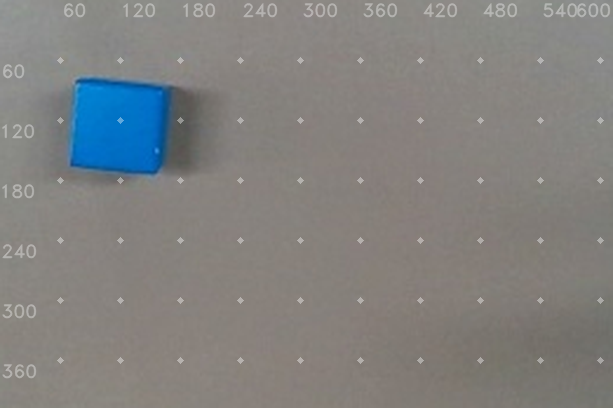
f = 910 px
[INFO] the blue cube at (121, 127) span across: 5.4 cm.
